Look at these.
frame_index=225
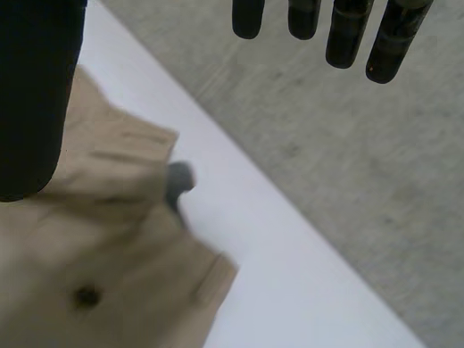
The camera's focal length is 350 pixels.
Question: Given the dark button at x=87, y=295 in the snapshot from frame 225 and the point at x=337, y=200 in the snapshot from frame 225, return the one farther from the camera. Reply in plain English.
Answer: My answer is the point at x=337, y=200 in the snapshot from frame 225.

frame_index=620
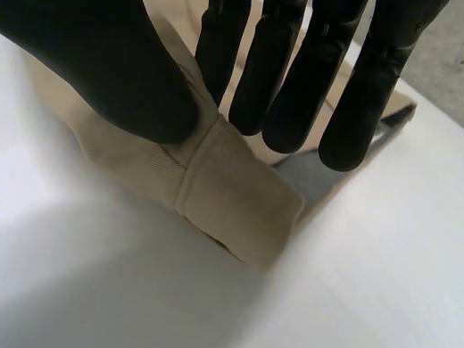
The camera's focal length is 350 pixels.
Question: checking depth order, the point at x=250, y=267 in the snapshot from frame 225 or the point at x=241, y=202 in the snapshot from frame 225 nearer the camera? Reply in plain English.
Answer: The point at x=250, y=267 in the snapshot from frame 225 is closest.

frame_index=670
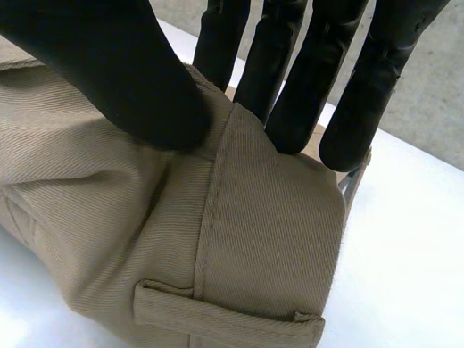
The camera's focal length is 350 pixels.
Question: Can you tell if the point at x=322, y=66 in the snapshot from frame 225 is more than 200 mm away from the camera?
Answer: yes

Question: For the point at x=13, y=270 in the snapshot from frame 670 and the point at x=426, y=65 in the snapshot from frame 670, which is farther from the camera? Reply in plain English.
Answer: The point at x=426, y=65 in the snapshot from frame 670.

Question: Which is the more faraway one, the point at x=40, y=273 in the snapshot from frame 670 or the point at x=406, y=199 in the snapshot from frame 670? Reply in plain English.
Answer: The point at x=406, y=199 in the snapshot from frame 670, it's more distant.

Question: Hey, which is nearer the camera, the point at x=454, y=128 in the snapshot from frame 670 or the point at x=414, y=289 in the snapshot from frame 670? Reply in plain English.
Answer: The point at x=414, y=289 in the snapshot from frame 670, I think.

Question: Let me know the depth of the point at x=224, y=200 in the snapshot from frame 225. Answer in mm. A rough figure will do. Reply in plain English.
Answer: Roughly 493 mm.

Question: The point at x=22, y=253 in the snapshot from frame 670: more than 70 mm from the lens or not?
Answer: yes

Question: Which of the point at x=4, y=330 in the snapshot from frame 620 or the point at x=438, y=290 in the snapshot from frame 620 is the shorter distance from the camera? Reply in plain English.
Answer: The closer one is the point at x=4, y=330 in the snapshot from frame 620.

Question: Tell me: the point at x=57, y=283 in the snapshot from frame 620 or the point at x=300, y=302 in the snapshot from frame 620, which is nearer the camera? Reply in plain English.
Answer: The point at x=57, y=283 in the snapshot from frame 620, it seems.

